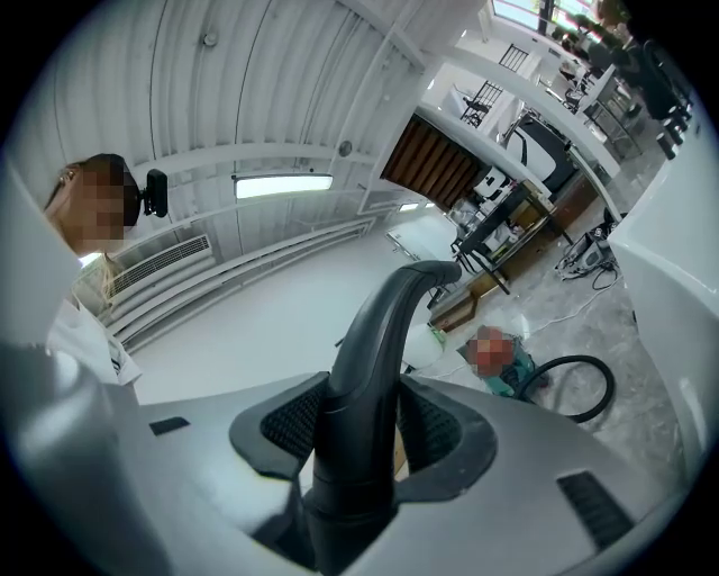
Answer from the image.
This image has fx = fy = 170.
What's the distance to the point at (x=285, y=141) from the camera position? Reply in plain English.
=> Roughly 1.38 metres from the viewpoint.
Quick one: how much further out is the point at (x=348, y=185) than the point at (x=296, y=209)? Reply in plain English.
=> It's 0.41 metres deeper.
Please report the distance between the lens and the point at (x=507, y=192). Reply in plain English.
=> The camera is 1.43 metres from the point at (x=507, y=192).
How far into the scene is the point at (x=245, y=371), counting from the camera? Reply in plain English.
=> Maybe 1.60 metres.
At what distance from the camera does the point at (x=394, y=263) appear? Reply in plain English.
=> Depth: 3.77 metres.
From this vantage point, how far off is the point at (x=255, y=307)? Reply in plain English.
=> Roughly 2.06 metres.
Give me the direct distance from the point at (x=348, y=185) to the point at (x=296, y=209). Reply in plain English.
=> About 1.08 metres apart.
